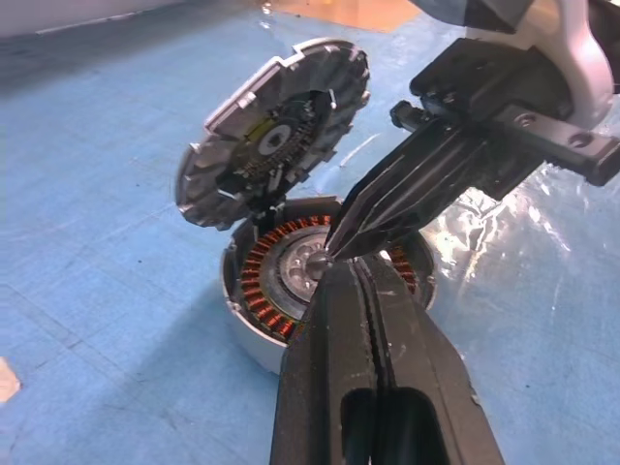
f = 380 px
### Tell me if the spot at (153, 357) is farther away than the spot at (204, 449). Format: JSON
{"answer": true}

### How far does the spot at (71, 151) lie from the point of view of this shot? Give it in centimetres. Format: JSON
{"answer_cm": 28.8}

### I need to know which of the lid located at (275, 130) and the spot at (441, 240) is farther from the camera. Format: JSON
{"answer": "spot at (441, 240)"}

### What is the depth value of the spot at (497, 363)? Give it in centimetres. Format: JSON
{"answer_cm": 16.3}

